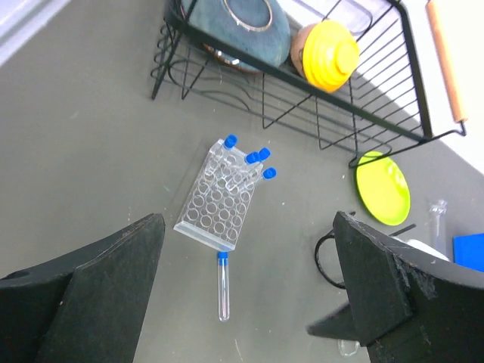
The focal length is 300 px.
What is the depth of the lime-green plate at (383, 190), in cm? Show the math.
Physical size ≈ 15.3 cm
Edge pixels: (367, 152), (397, 224)
Size in the image = √((397 - 367)² + (224 - 152)²) = 78 px
Distance from the camera = focal length · physical size / size in the image = 300 · 15.3 / 78 = 58.8 cm
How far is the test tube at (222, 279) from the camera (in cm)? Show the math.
Physical size ≈ 8.5 cm
Edge pixels: (222, 252), (224, 320)
Size in the image = √((224 - 222)² + (320 - 252)²) = 68 px
Distance from the camera = focal length · physical size / size in the image = 300 · 8.5 / 68 = 37.5 cm
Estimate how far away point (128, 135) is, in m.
0.383
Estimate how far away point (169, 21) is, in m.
0.289
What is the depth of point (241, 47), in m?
0.460
